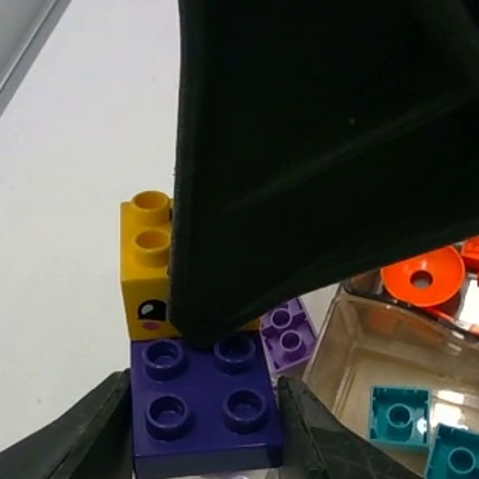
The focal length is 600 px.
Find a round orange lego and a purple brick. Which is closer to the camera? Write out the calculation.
Round orange lego: at (425, 281), depth ≈ 36.7 cm
Purple brick: at (205, 416), depth ≈ 12.8 cm
Comparison: 12.8 < 36.7
Answer: purple brick
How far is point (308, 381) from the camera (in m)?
0.30
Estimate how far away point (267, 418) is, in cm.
12.7
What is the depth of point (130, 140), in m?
0.49
